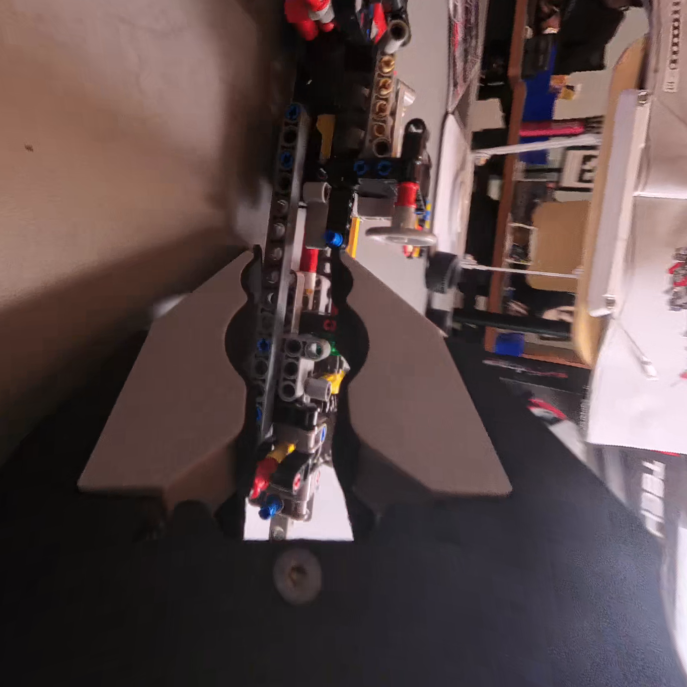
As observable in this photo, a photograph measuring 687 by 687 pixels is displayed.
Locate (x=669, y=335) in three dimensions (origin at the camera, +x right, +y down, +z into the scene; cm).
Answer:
(31.3, -1.4, 43.6)

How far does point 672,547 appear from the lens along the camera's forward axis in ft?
1.61

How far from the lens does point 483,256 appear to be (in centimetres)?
174.5

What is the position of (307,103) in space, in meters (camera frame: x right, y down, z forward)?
(-0.014, -0.090, 0.140)

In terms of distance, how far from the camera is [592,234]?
0.42m

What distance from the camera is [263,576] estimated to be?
53 millimetres

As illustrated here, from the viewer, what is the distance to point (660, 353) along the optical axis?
0.44m

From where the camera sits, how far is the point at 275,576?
0.05m

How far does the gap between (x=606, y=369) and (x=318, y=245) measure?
1.359ft

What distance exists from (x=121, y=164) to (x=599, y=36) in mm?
2477

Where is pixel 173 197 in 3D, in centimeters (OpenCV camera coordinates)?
(-5.0, -4.3, 10.8)

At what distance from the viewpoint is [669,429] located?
46.7 cm

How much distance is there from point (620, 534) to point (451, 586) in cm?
3.0

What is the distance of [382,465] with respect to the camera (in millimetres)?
72

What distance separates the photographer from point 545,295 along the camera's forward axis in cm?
175.6

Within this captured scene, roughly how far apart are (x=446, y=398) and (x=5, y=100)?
10.3 centimetres
